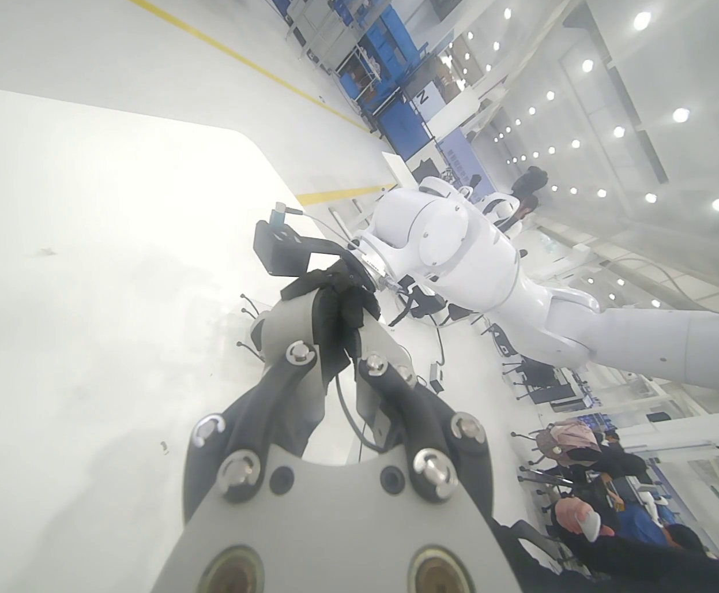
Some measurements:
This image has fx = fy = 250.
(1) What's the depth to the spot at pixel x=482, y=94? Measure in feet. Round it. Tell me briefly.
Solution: 17 feet from the camera.
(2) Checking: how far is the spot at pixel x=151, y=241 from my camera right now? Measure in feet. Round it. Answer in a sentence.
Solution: It's about 1 foot away.
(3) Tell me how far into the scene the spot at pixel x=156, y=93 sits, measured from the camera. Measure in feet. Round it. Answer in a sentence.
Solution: The depth is 4 feet.
